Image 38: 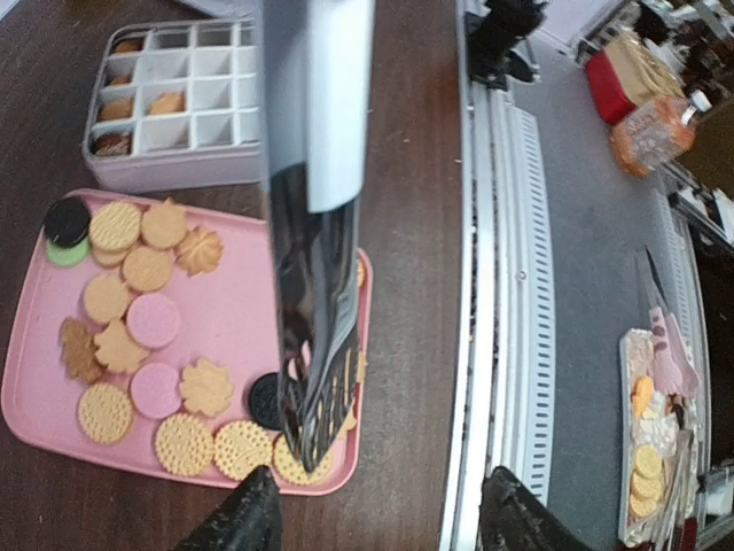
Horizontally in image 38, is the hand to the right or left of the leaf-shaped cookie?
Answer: right
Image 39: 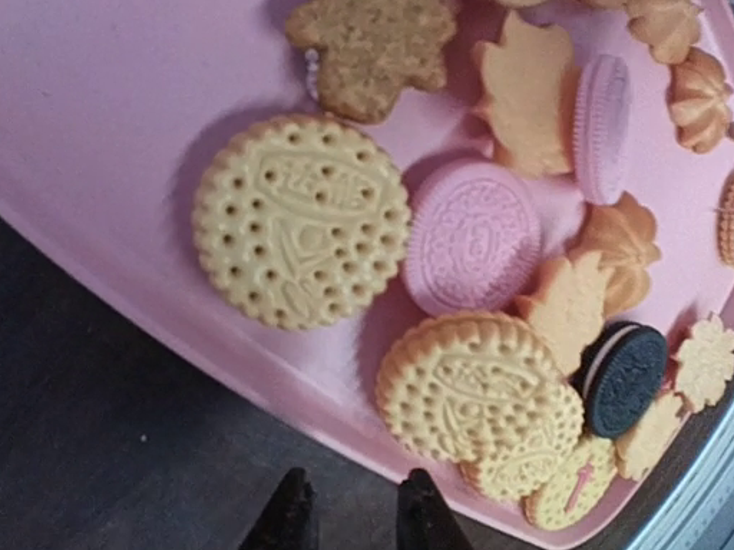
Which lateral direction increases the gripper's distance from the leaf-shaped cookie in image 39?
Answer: left
